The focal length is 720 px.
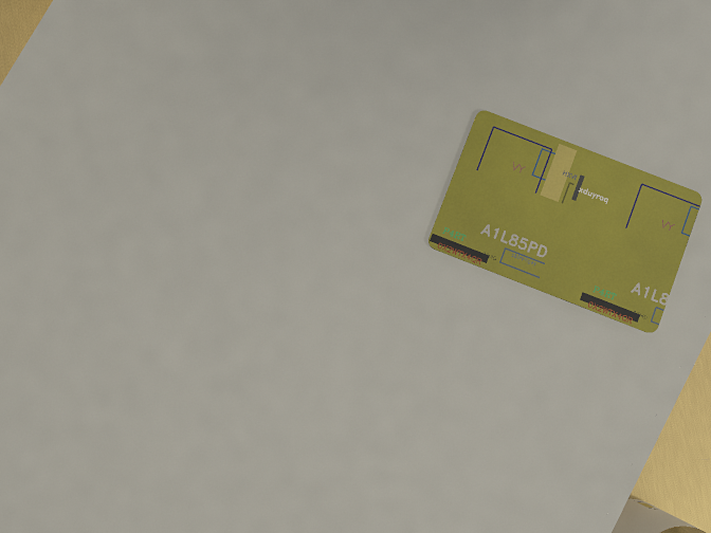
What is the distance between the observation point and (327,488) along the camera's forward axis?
0.809ft

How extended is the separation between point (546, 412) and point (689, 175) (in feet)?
0.33

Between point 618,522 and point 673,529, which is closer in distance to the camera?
point 673,529

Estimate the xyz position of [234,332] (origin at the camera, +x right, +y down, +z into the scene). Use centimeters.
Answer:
(-4.2, 2.3, 25.0)

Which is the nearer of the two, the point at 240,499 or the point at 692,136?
the point at 240,499

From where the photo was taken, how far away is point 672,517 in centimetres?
63.2

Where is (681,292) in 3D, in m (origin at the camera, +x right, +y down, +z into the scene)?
(0.115, 0.009, 0.259)

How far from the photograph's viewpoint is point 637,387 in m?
0.26

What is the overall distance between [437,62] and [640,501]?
0.57 metres

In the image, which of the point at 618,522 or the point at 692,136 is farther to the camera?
the point at 618,522

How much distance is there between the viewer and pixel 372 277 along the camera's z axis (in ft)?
0.83

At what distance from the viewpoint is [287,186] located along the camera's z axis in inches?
10.09

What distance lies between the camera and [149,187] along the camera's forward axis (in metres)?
0.25

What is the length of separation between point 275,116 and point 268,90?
1.0 cm

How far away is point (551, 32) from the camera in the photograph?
0.27 meters

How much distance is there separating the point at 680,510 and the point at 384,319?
589 mm

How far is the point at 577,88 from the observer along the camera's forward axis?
265mm
